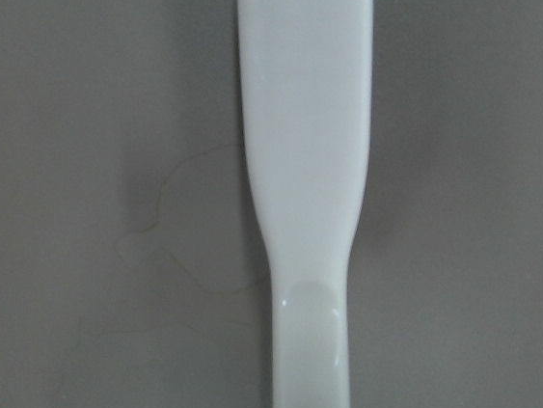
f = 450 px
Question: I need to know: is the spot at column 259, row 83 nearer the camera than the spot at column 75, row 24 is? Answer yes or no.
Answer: yes

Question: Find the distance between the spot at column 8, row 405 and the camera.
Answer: ~22.2 centimeters

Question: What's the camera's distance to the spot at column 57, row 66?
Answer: ~19.7 centimeters

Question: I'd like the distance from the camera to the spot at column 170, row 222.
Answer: ~20.7 centimeters

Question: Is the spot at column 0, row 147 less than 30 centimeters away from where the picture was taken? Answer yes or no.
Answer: yes

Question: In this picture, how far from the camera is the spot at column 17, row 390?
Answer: ~22.1 centimeters

